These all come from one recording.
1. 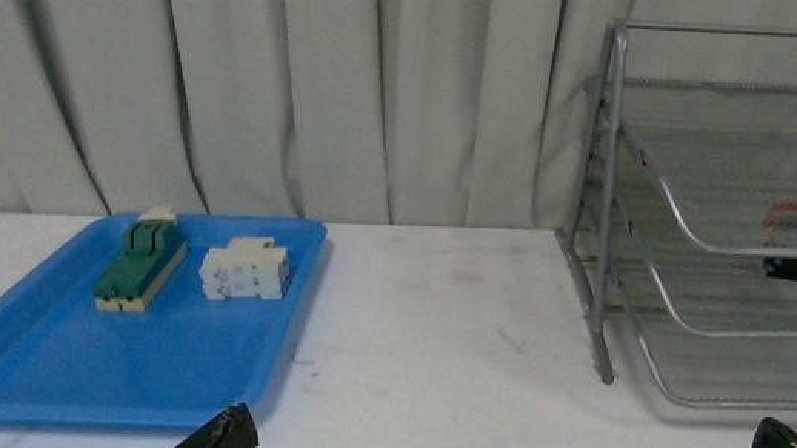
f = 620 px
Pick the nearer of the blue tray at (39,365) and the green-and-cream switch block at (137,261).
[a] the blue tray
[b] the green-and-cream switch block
a
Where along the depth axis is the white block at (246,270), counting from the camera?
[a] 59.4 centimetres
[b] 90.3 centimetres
a
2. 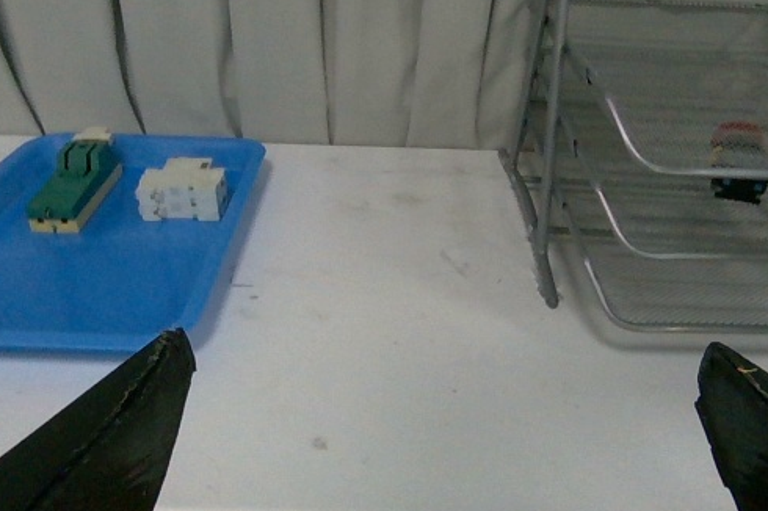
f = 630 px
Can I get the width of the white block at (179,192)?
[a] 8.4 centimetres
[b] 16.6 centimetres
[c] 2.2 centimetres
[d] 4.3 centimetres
a
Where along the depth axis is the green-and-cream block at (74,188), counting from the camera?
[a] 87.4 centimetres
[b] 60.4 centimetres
b
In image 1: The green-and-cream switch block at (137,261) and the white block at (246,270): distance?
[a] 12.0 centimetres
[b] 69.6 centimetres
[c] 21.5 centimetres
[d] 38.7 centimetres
a
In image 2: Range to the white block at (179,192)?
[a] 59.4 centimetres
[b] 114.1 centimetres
a
